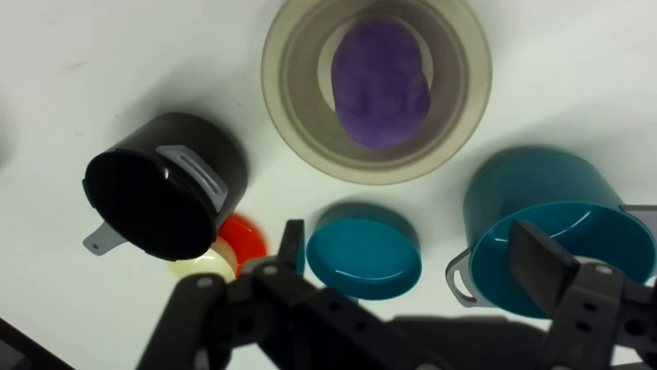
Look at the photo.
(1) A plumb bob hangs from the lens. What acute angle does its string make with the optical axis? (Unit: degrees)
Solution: 38 degrees
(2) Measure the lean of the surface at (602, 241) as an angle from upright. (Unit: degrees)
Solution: 8 degrees
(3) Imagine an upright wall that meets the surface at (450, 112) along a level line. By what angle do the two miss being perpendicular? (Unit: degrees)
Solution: 59 degrees
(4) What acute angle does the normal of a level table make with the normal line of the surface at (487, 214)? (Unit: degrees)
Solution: 84 degrees
